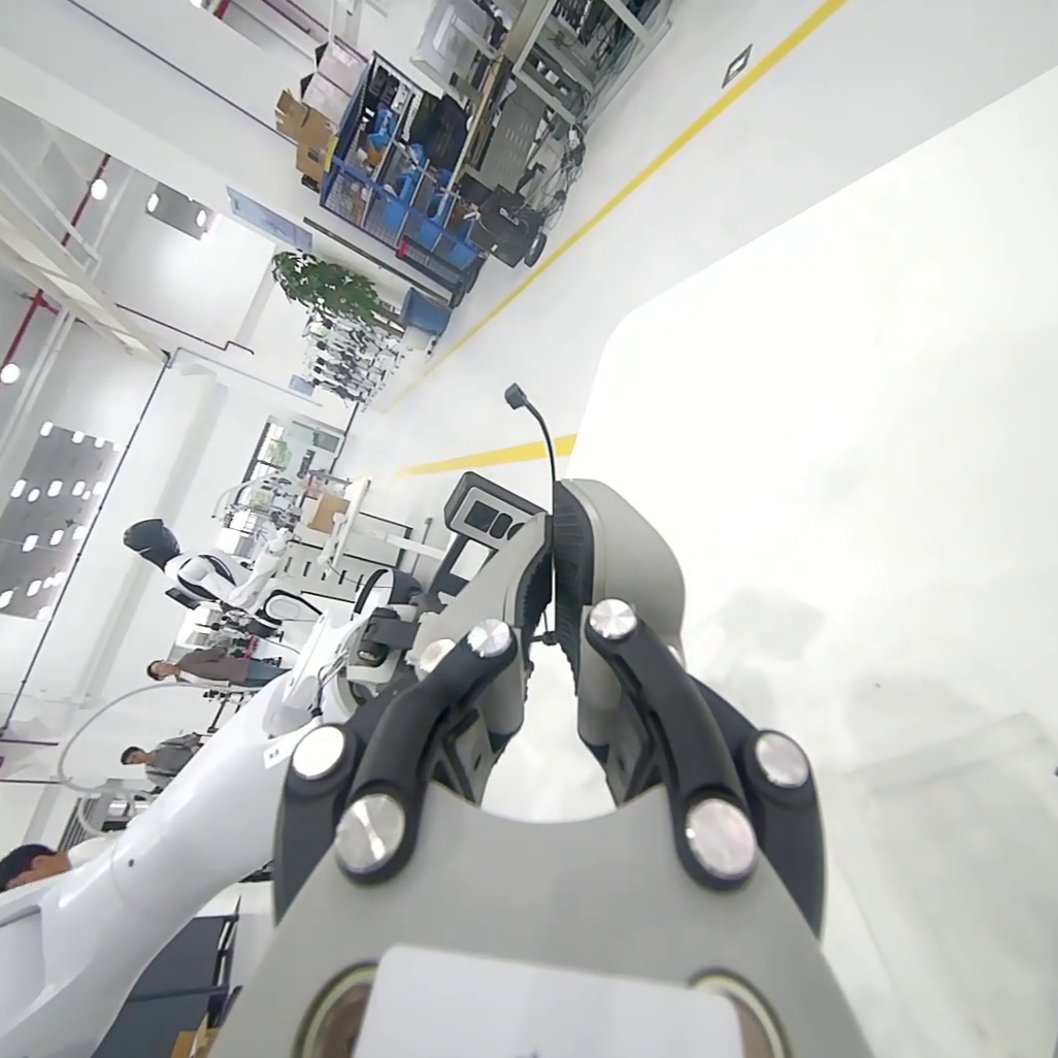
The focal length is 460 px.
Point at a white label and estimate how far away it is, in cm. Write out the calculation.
Location: (449, 1019)
Opposite edges: (365, 1017), (736, 1017)
Span in the image = 736 - 365 = 371 px
True span ≈ 3.6 cm
Depth = focal length × true span / span in the image = 460 × 3.6 / 371 = 4.5 cm
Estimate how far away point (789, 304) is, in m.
0.373
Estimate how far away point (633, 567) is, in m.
0.101
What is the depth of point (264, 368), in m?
5.931
